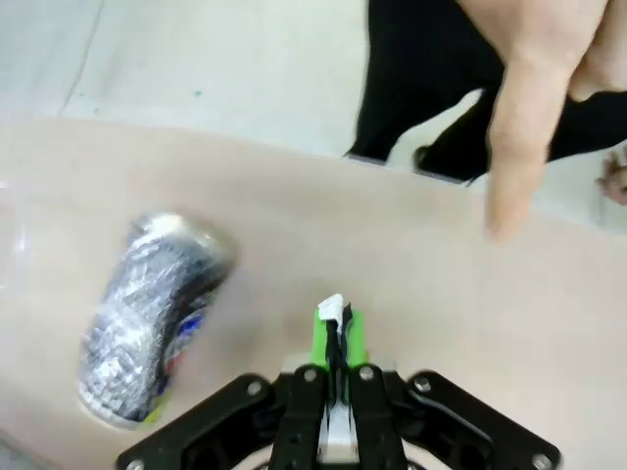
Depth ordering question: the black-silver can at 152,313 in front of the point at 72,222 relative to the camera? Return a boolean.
true

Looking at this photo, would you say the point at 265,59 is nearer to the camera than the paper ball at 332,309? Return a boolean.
false

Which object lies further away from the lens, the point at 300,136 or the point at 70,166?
the point at 300,136

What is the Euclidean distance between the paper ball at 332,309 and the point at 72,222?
7.2 in

